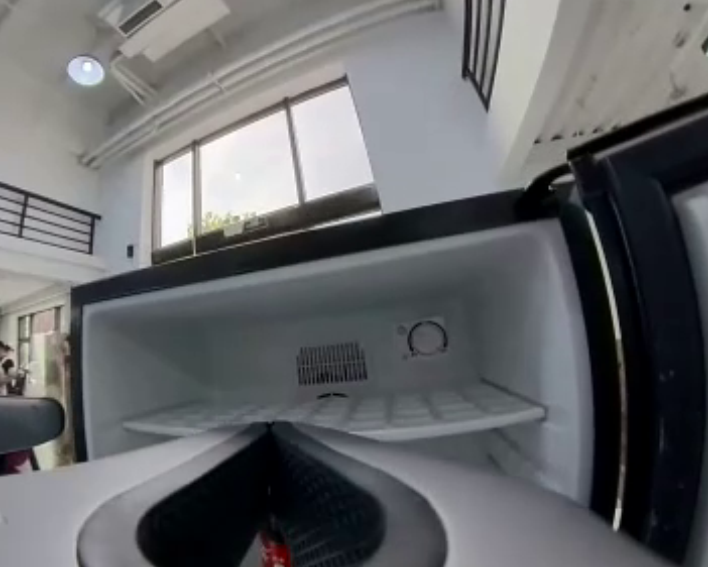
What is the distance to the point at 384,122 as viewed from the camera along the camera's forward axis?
10.487 ft

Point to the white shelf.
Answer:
[398,412]

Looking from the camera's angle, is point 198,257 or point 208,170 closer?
point 198,257

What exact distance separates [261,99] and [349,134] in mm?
1470

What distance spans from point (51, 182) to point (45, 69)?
6.056ft

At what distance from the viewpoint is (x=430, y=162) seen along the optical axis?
301.7cm

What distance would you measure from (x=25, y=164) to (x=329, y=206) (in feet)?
14.51

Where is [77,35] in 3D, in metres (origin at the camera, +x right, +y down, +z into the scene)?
(-3.526, -3.525, 2.317)

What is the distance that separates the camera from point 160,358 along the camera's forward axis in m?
0.29

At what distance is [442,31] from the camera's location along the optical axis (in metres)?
3.09

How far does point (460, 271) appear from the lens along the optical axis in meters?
0.25

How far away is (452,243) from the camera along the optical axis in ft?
0.60

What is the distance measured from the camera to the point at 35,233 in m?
2.76

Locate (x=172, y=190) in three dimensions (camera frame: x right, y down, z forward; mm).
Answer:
(-2797, -1497, 4094)

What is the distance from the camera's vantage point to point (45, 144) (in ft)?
9.22

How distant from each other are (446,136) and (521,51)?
1.37 metres

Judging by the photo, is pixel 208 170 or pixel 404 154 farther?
pixel 208 170

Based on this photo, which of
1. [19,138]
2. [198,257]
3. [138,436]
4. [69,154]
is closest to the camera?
[198,257]
